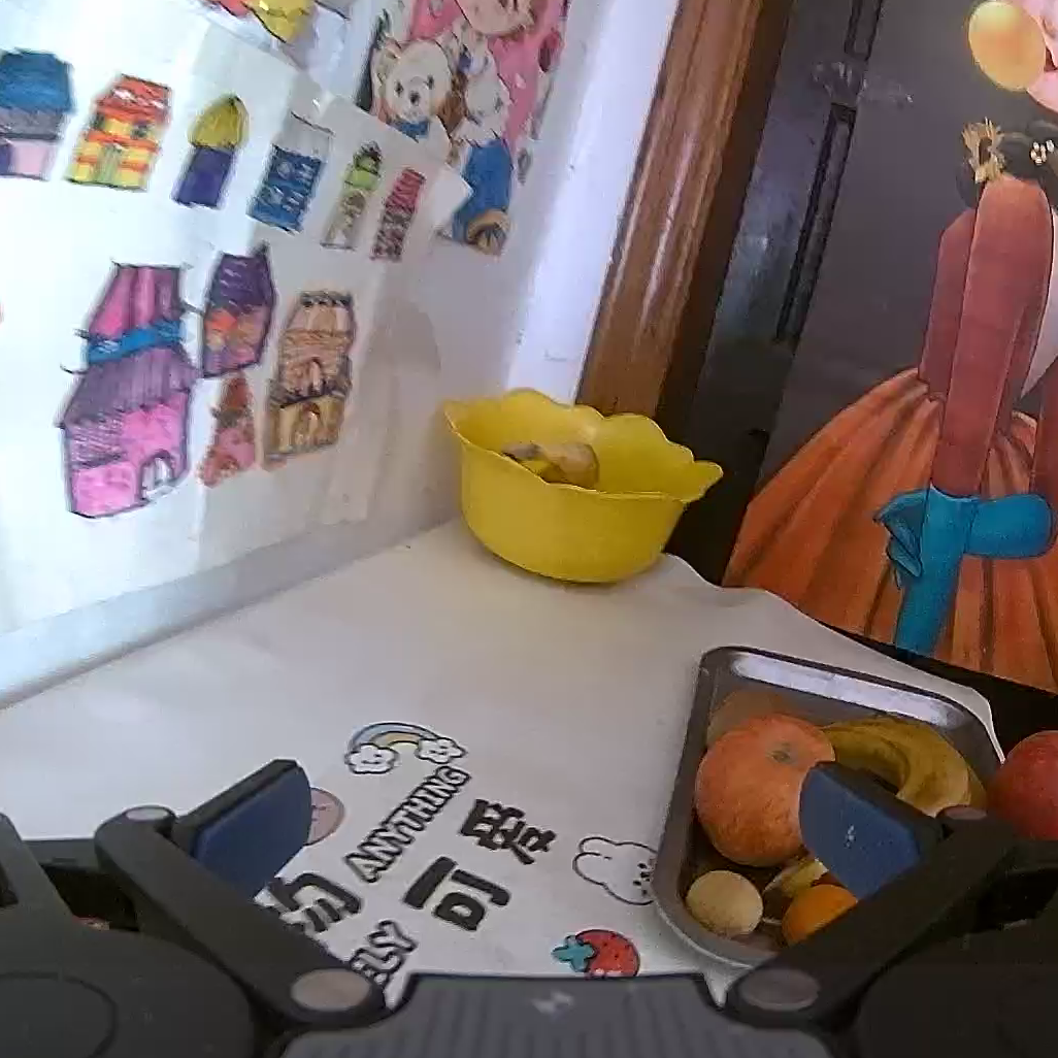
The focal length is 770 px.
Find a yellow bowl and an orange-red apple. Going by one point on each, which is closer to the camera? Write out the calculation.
Yellow bowl: pixel (572, 527), depth ~ 55.0 cm
Orange-red apple: pixel (757, 784), depth ~ 30.7 cm
Compare the depths: 30.7 < 55.0
Closer: orange-red apple
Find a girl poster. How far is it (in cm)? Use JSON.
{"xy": [1014, 331], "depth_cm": 80.7}
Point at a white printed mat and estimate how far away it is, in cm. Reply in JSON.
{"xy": [447, 826], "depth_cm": 30.5}
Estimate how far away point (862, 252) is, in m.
0.812
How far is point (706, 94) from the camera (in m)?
0.596
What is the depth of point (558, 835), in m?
0.317
